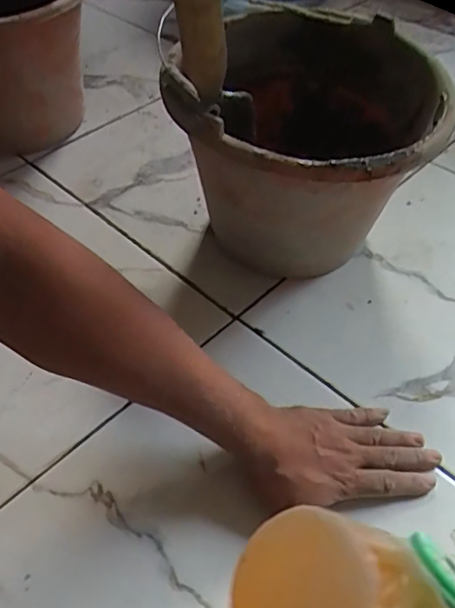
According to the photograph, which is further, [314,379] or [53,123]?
[53,123]

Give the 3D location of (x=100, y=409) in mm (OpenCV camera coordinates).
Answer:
(-116, 96, 486)

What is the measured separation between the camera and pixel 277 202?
0.498 meters

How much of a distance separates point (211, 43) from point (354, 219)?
0.205 meters

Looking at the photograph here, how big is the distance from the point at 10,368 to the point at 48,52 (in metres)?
0.424

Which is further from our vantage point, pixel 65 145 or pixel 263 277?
pixel 65 145

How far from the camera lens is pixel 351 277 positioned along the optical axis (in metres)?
0.610

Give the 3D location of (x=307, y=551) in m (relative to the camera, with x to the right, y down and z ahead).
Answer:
(0.022, 0.069, 0.149)

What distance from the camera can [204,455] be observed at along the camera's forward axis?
0.455m

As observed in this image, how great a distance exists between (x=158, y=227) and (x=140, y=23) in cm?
70.5

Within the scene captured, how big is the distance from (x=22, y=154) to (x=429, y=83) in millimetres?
564

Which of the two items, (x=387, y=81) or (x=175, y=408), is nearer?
(x=175, y=408)

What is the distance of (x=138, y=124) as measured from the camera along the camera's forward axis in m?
0.847

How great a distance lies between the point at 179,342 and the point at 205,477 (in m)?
0.137

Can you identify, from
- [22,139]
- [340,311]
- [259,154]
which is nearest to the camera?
[259,154]

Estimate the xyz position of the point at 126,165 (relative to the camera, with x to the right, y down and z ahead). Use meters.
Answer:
(-0.150, -0.205, 0.794)

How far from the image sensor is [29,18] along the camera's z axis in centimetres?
63.9

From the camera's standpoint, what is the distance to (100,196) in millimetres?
735

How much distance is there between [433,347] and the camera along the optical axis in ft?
1.776

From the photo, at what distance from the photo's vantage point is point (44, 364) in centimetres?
36.5

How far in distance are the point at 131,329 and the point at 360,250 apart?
36.1cm

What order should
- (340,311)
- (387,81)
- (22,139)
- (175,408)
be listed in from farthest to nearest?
(22,139)
(340,311)
(387,81)
(175,408)

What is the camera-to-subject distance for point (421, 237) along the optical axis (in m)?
0.657
